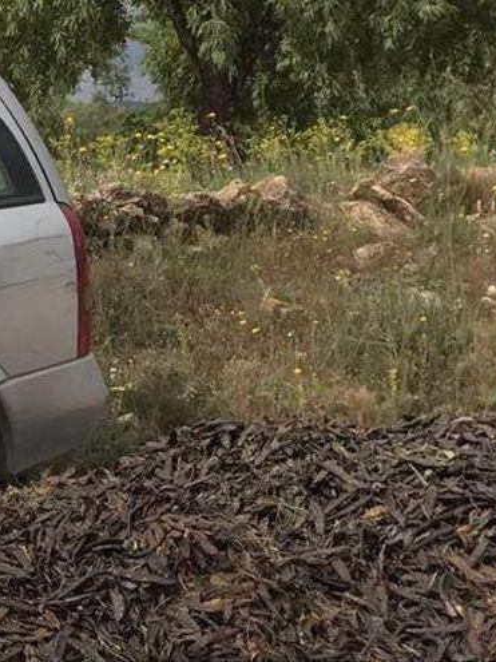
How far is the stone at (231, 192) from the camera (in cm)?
875.8
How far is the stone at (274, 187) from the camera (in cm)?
895.3
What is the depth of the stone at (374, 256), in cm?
810.9
